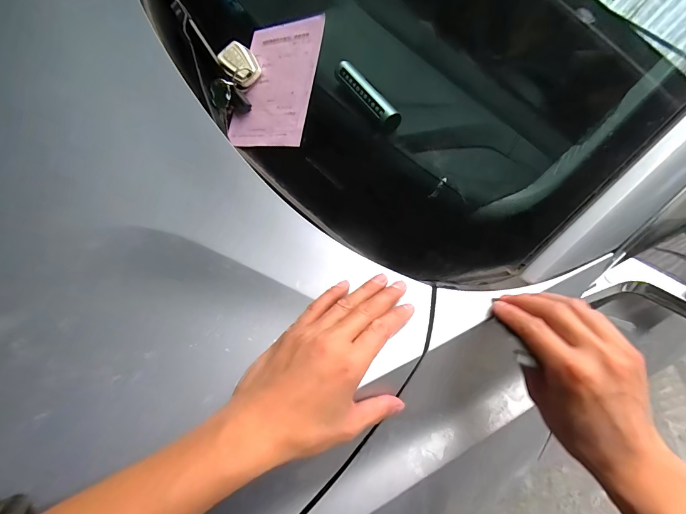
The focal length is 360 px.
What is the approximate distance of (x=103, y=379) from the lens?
309 millimetres

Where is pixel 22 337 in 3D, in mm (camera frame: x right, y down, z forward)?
(-299, 75, 345)

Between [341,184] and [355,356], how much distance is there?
24.5 centimetres

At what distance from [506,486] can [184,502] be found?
4.239 ft

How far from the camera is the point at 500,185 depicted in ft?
1.23

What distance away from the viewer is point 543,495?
44.50 inches

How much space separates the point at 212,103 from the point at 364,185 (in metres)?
0.26

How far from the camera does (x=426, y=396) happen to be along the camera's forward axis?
0.35 metres

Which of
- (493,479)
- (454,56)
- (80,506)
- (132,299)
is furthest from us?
(493,479)

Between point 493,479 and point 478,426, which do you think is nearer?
point 478,426

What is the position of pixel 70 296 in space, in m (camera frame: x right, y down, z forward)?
(-0.275, 0.040, 0.372)

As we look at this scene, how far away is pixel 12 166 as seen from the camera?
0.73 meters

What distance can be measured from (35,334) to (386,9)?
66.6 cm

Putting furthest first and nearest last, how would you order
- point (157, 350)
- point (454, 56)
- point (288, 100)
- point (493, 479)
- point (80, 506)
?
point (493, 479) > point (454, 56) > point (288, 100) > point (157, 350) > point (80, 506)

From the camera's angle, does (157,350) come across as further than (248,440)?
Yes

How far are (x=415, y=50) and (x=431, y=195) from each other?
0.28 meters

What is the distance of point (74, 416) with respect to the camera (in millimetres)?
290

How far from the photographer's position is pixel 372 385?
29.7 centimetres

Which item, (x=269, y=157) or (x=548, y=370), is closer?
(x=548, y=370)

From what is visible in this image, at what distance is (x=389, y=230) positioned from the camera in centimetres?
40.7

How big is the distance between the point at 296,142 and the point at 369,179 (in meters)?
0.12

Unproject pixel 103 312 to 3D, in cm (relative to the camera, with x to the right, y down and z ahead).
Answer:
(-23.2, 5.4, 35.7)

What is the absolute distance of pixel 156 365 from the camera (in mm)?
318
